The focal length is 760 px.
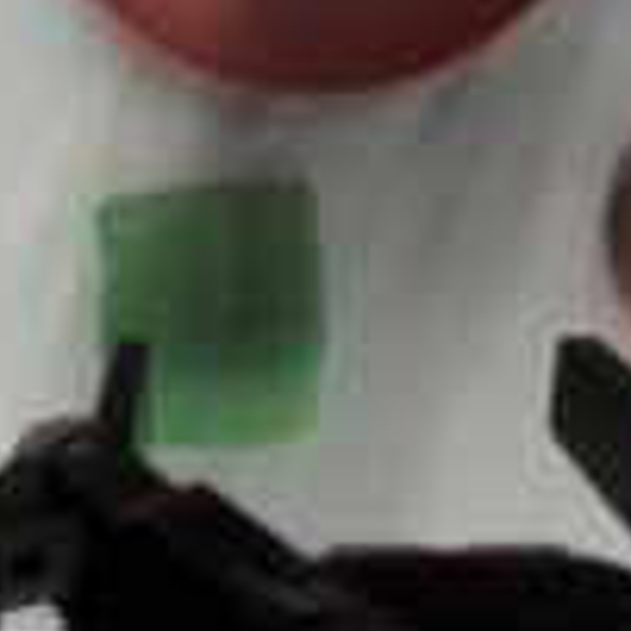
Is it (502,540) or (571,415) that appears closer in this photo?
(571,415)

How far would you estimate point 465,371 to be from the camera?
1.027 ft

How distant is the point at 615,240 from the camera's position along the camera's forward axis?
0.998 feet

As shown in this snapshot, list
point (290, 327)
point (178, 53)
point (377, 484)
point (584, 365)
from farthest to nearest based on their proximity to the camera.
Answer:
point (377, 484) → point (290, 327) → point (178, 53) → point (584, 365)

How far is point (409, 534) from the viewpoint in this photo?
13.04 inches

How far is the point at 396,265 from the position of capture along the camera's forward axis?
298 millimetres

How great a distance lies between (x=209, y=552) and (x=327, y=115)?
0.727 feet

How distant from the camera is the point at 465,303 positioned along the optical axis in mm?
305

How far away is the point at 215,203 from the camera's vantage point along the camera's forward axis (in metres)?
0.269

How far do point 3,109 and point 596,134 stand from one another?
0.221 m

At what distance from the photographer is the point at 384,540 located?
1.085 feet

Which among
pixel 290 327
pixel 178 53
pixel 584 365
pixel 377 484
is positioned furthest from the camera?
pixel 377 484

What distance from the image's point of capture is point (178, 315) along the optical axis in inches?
10.49

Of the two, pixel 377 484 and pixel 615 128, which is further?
pixel 377 484

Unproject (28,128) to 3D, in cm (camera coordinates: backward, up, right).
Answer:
(-26.7, 7.0, -10.7)

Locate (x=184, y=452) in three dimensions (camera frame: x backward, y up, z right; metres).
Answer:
(-0.309, -0.056, -0.054)

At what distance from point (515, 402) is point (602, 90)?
0.125 m

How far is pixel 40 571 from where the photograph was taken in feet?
0.335

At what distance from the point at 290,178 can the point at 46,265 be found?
0.100 m

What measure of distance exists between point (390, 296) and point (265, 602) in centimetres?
23.0

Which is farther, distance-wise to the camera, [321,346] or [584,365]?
[321,346]

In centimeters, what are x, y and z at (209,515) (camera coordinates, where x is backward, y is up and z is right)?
(-8.7, -2.3, -1.2)

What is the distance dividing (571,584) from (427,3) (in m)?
0.206
